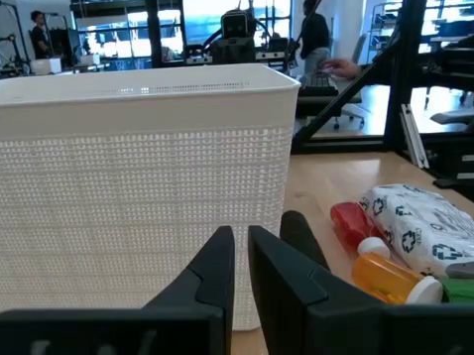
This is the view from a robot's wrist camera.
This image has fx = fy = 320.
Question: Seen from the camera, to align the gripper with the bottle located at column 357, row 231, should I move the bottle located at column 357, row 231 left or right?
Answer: left

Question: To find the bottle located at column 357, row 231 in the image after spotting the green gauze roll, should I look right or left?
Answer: left

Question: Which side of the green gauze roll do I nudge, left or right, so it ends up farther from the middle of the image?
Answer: left

